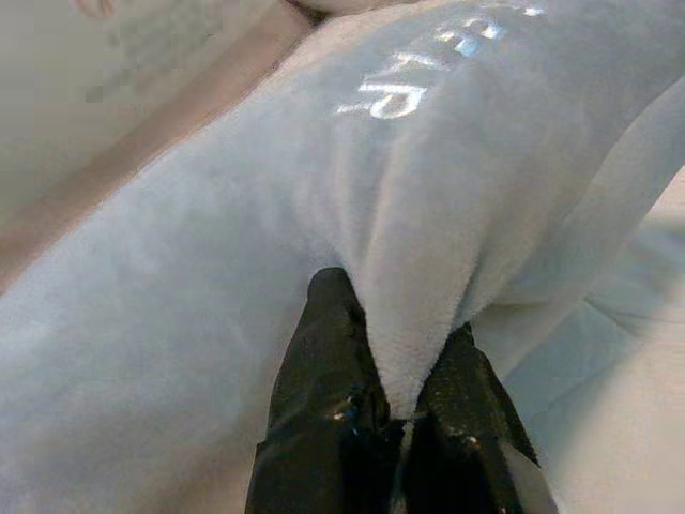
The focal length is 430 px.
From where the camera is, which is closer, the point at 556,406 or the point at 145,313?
the point at 145,313

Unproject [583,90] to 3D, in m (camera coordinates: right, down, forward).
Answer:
(0.062, -0.042, 0.110)

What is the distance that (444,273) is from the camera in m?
0.068

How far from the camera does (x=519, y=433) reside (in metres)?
0.062

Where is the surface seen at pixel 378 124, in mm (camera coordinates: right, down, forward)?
(9, -31, 104)

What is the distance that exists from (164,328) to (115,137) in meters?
0.558

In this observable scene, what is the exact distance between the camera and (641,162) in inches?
4.48

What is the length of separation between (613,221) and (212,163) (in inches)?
4.43

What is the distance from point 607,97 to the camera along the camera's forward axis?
0.112 m

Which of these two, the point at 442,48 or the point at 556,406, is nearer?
the point at 442,48

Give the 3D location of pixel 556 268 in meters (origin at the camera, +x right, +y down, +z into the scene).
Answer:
(0.055, 0.004, 0.110)

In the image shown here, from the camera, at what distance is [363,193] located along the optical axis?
0.278 ft

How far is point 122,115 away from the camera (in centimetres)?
57.8

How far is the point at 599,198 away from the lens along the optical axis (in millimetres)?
110

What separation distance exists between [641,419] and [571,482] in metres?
0.044

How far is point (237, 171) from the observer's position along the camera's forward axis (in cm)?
12.0

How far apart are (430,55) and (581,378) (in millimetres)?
173

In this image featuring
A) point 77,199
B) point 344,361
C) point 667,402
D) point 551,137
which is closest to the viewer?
point 344,361

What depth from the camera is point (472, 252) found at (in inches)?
2.81

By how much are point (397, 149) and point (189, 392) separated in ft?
0.212

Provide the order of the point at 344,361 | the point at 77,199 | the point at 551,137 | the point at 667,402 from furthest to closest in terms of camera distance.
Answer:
the point at 77,199
the point at 667,402
the point at 551,137
the point at 344,361

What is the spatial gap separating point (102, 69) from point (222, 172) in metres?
0.563
